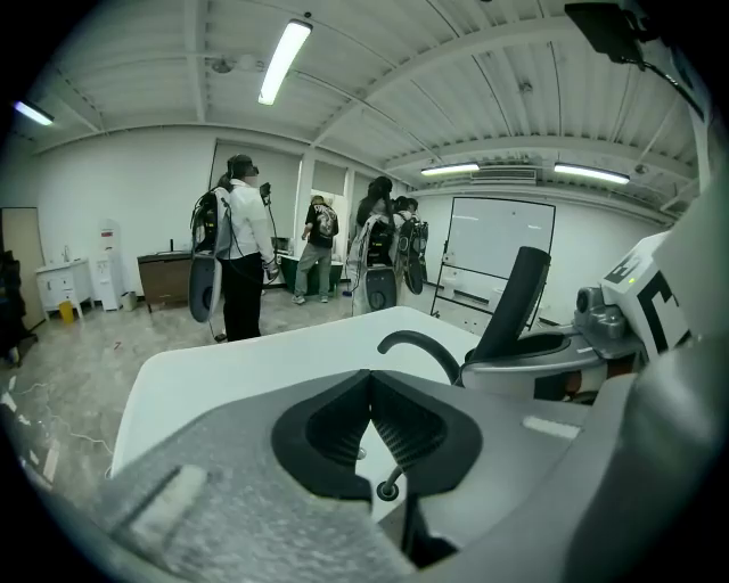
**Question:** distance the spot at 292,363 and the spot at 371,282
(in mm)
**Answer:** Approx. 915 millimeters.

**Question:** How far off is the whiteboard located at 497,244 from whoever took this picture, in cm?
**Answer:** Approx. 156.9 centimeters.

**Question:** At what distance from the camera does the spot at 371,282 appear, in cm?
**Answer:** Approx. 136.9 centimeters.

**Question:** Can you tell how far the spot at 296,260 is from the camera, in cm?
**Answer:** Approx. 234.6 centimeters.

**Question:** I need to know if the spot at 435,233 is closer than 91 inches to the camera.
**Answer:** Nope.

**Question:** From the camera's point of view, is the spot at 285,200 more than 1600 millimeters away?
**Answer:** Yep.

